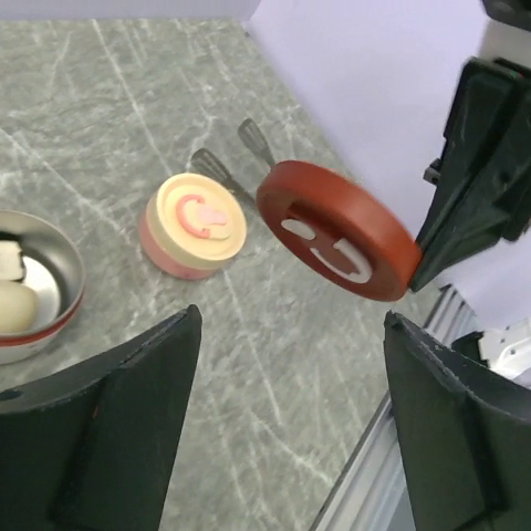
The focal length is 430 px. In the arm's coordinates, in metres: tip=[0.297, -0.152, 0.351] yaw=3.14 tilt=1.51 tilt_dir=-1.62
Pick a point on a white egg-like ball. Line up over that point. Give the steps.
White egg-like ball: at (1, 306)
Spot straight below the gripper: (71, 464)
Offset right in the picture ~ -0.094 m
Offset up in the picture ~ 0.097 m
Picture right, in the arm's axes = (cos(yaw), sin(yaw)) = (cos(3.14), sin(3.14)) = (-1.000, 0.002)
Picture up, in the arm's axes = (-sin(yaw), cos(yaw)) = (-0.002, -1.000)
Move = offset right * picture right + offset up * picture up = -0.094 * (-1.000, 0.002) + 0.097 * (-0.002, -1.000) = (0.094, -0.097) m
Target = tip + move = (0.297, -0.152) + (0.094, -0.097) = (0.391, -0.249) m
Distance to move = sqrt(0.094**2 + (-0.097)**2) = 0.135 m
Lined up already (within 0.02 m)? 0.135 >= 0.02, so no
